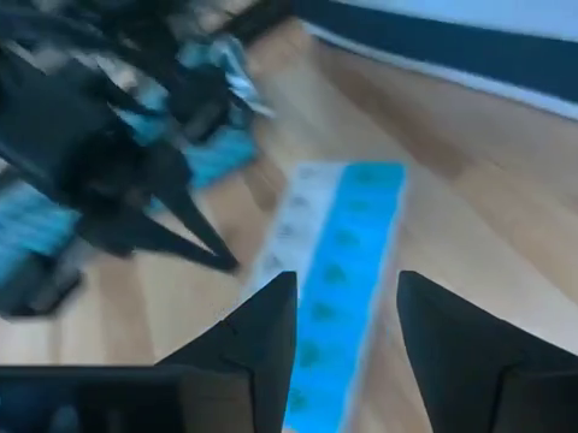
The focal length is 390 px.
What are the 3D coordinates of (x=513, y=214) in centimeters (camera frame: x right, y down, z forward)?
(14.7, -0.1, 24.7)

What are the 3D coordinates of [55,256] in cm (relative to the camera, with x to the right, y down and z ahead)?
(-13.1, 2.3, 22.7)

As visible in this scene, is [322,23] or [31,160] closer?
[31,160]

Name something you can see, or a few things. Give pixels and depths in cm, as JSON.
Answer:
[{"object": "strip", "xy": [341, 260], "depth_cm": 25.7}]

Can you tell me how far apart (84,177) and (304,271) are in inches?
5.54

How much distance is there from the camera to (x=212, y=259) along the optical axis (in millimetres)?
238

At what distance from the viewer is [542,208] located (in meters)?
0.241

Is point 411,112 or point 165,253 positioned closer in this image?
point 165,253

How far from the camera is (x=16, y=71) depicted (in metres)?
0.197

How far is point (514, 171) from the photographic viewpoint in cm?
26.3

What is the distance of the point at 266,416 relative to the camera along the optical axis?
0.068m

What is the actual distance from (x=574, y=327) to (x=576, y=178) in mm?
100

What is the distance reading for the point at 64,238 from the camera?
232 millimetres

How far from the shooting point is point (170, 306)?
327 mm

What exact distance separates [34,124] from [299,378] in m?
0.192

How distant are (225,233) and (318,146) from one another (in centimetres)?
11.6

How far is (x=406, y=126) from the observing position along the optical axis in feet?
1.074

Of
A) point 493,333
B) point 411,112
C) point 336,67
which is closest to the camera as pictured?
point 493,333
